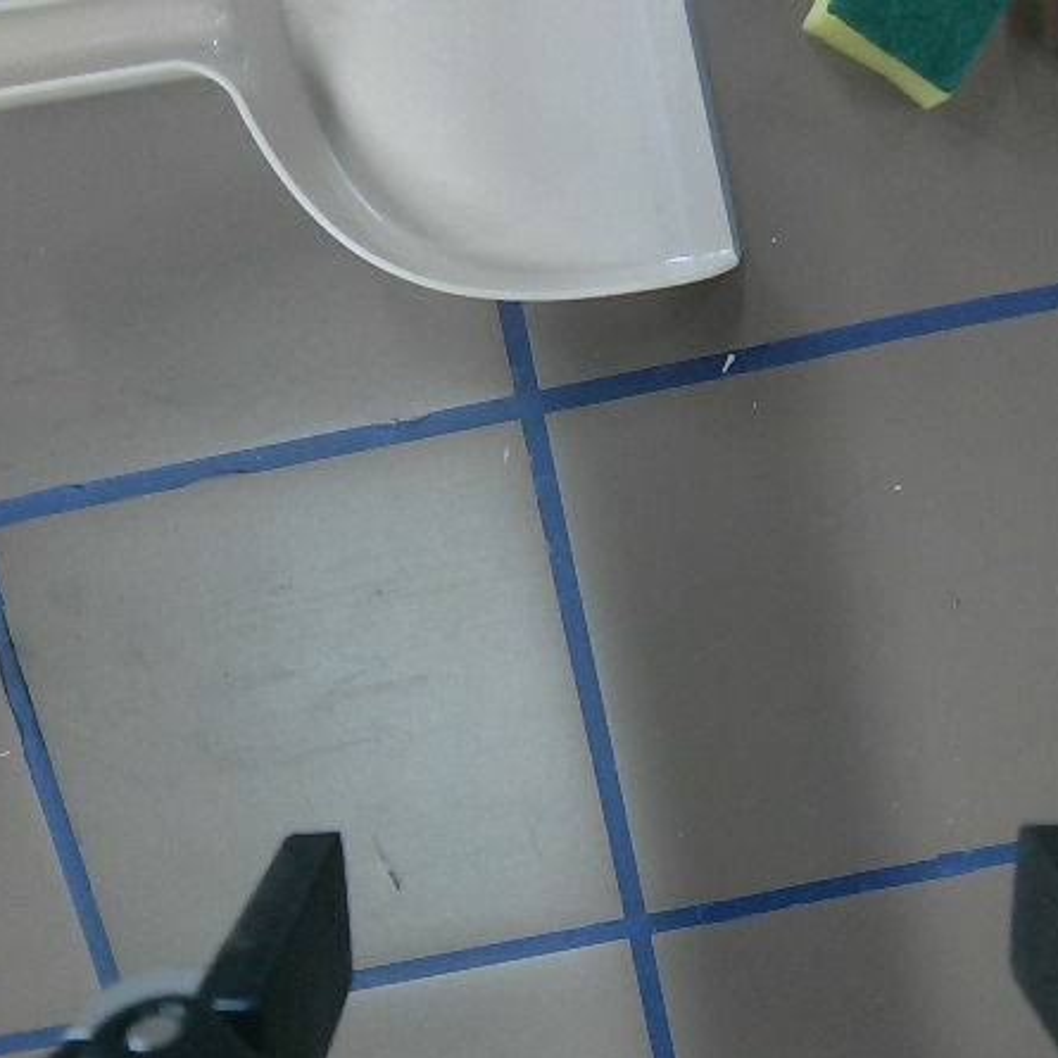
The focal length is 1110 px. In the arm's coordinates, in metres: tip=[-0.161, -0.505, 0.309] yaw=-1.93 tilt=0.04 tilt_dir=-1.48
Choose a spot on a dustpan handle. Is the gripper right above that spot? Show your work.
Dustpan handle: pixel (17, 53)
Where the gripper would land: (619, 521)
Gap right in the picture ≈ -0.190 m
Gap up in the picture ≈ 0.165 m
Picture right, in the arm's axes = (cos(yaw), sin(yaw)) = (cos(-1.93), sin(-1.93)) = (-0.352, -0.936)
Picture up, in the arm's axes = (-sin(yaw), cos(yaw)) = (0.936, -0.352)
Move = gap right × picture right + gap up × picture up = -0.190 × (-0.352, -0.936) + 0.165 × (0.936, -0.352) = (0.221, 0.120) m
Goal = tip + move = (-0.161, -0.505) + (0.221, 0.120) = (0.060, -0.385) m
Distance to move = √(0.221² + 0.120²) = 0.251 m
Lined up (within 0.02 m)? 0.251 ≥ 0.02, so no
